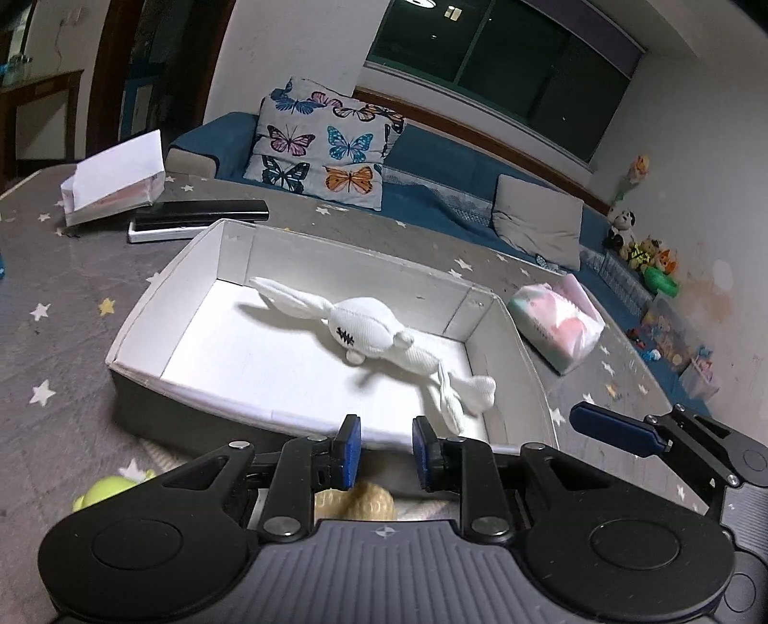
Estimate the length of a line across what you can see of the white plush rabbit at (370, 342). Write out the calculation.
Physical size ≈ 5.4 cm
Edge pixels: (355, 365), (391, 312)
Size in pixels = sqrt((391 - 355)^2 + (365 - 312)^2) = 64 px
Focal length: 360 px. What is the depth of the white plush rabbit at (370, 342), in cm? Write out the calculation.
Distance = focal length * physical size / size in pixels = 360 * 5.4 / 64 = 30.4 cm
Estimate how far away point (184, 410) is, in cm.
16.0
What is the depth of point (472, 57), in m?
1.946
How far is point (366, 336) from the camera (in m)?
0.285
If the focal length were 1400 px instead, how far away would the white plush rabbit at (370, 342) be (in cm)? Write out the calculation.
Distance = focal length * physical size / size in pixels = 1400 * 5.4 / 64 = 118.1 cm
